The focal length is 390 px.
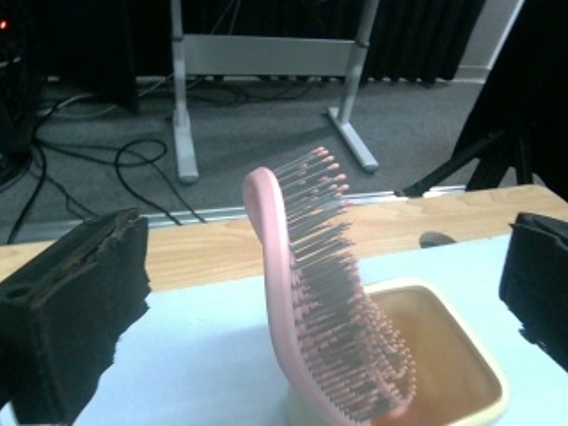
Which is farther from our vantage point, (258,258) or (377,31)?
(377,31)

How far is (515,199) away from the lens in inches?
20.91

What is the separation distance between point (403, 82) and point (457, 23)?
409 mm

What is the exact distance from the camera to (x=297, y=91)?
2089 millimetres

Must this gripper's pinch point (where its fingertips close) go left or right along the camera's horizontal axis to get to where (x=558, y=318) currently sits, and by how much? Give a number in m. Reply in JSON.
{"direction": "right", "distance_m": 0.045}

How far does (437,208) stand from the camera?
0.49 m

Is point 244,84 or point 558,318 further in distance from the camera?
point 244,84

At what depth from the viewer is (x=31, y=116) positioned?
4.784 ft

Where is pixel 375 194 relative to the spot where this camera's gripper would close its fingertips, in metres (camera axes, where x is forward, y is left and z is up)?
(1.368, -0.341, 0.079)

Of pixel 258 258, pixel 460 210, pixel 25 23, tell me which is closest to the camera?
pixel 258 258

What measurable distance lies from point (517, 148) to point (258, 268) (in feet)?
4.03

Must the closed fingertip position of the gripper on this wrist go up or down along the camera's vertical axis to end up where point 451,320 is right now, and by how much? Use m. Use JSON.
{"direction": "down", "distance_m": 0.051}

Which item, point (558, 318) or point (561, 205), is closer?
point (558, 318)

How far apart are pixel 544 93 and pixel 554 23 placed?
8.66 inches

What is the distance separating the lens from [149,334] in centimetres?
29.5

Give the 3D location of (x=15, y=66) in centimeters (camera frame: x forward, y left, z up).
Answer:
(132.5, 92.6, 50.4)

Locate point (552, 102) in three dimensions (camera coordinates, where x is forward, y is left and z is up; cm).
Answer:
(117.6, -83.1, 34.3)

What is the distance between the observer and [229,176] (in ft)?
4.86

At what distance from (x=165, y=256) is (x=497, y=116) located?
1302 mm

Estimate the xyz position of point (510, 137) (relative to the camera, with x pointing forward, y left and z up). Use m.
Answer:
(1.270, -0.753, 0.251)

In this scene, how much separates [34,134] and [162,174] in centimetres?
54.1

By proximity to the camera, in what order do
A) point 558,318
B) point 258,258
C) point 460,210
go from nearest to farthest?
1. point 558,318
2. point 258,258
3. point 460,210

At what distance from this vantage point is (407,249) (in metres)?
0.43

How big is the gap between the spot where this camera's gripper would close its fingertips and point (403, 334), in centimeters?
16.1

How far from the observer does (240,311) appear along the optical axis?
32.1 cm

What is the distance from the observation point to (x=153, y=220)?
125.9cm

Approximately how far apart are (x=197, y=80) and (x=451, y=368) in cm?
202.7
